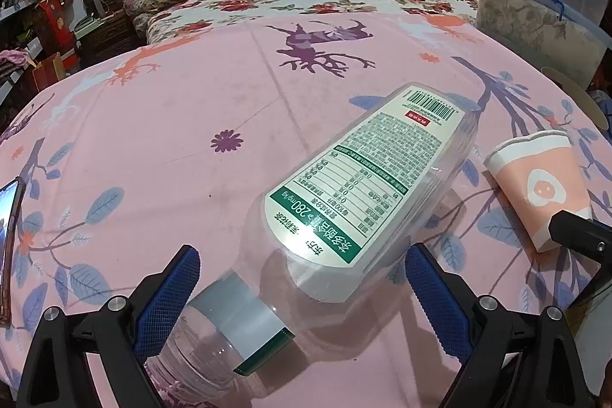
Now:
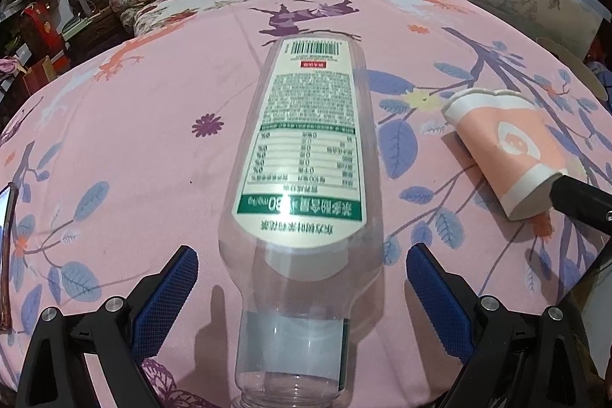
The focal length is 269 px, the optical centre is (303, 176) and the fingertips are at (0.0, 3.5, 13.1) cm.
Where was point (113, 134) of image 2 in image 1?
[129, 140]
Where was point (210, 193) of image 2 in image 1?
[229, 209]
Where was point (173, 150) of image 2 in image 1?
[190, 164]
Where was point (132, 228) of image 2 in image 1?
[147, 236]
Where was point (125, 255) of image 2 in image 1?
[139, 262]
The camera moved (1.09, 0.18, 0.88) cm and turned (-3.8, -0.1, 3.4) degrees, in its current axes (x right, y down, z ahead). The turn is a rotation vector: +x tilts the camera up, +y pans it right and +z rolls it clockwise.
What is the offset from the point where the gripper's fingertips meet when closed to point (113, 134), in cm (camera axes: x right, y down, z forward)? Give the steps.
Match in image 1: (129, 140)
Lens distortion: too large to triangulate
Estimated depth ≈ 20.7 cm
Right of the camera ≈ -18.2 cm
Down from the camera ≈ -4.1 cm
From the fingertips = (right, down, depth) - fingertips = (-18.2, -4.1, 20.7) - (0.0, 3.5, 13.1) = (-18.2, -7.6, 7.6) cm
Between the fingers? no
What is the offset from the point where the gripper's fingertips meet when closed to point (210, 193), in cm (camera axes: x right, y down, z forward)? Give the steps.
Match in image 1: (229, 209)
Lens distortion: too large to triangulate
Estimated depth ≈ 16.2 cm
Right of the camera ≈ -5.9 cm
Down from the camera ≈ 1.1 cm
From the fingertips = (right, down, depth) - fingertips = (-5.9, 1.1, 16.2) - (0.0, 3.5, 13.1) = (-5.9, -2.4, 3.1) cm
Between the fingers? no
